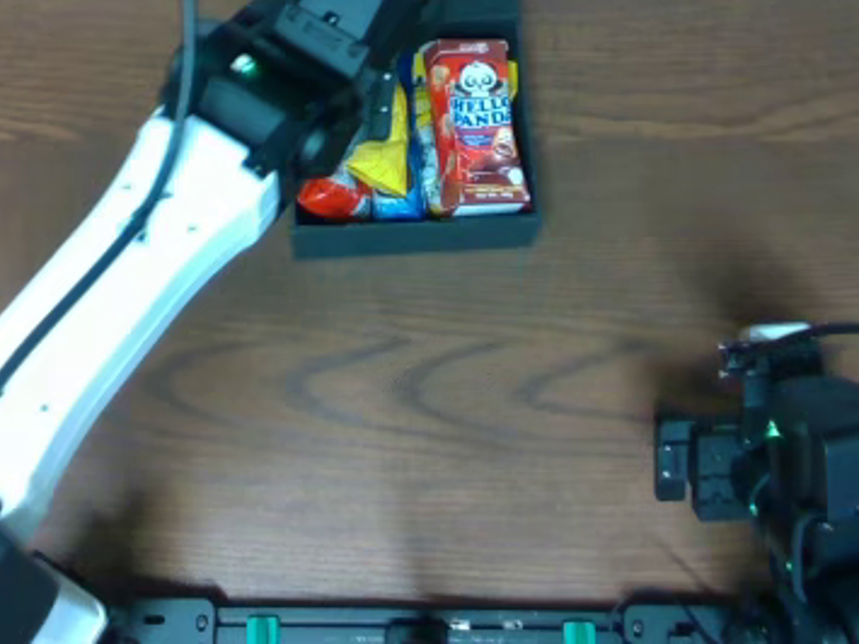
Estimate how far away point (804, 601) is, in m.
0.594
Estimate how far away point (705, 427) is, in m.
0.732
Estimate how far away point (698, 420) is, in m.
0.742
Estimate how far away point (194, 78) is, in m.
0.497
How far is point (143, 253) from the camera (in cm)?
45.8
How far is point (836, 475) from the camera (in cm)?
59.4
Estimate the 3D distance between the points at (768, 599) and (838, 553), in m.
0.109
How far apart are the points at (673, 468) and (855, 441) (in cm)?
18.0
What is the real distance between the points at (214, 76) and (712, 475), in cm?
44.9
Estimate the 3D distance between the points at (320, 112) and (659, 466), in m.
0.404
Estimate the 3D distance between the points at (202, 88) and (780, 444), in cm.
38.5
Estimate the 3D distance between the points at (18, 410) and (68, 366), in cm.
2.5
